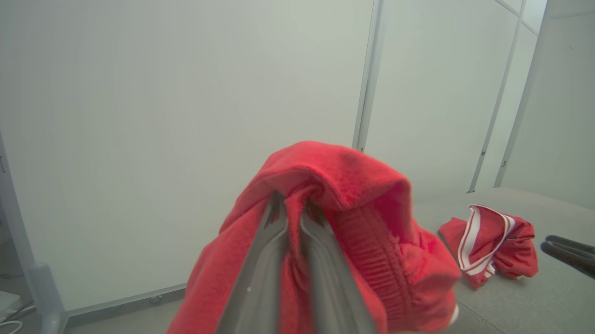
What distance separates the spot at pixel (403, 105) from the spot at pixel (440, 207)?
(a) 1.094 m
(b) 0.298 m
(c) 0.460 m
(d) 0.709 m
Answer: (c)
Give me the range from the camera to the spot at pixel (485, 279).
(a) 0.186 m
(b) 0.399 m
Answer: (b)
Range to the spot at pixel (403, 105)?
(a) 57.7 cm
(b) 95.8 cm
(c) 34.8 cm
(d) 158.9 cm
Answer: (b)
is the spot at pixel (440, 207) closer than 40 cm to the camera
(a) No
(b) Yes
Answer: (a)
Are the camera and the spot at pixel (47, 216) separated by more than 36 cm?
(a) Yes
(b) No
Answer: (a)
